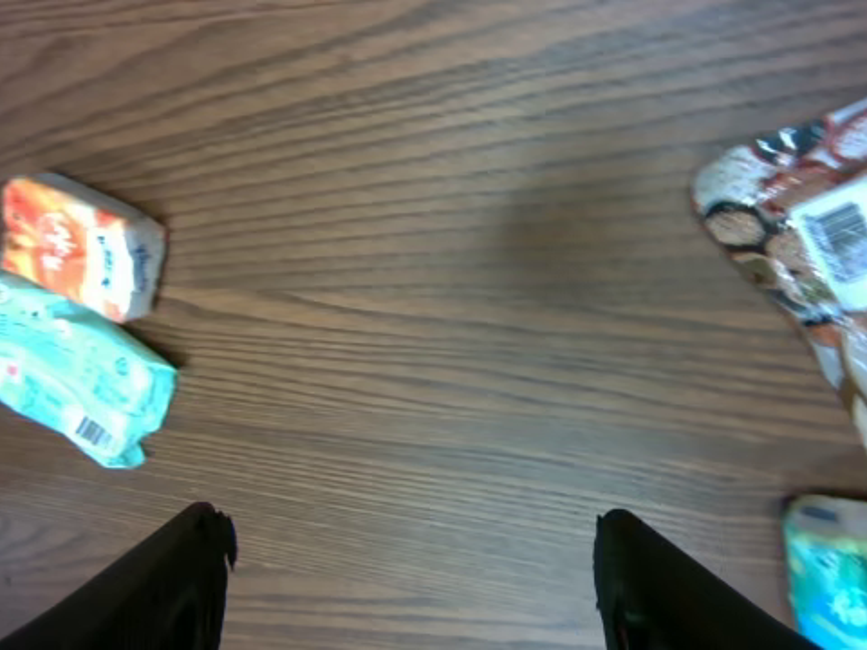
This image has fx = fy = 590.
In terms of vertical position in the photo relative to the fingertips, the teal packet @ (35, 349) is further up.
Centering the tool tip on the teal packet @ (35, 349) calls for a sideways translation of 203 mm to the left.
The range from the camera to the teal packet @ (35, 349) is 300 mm.
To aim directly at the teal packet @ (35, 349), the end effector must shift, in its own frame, down.
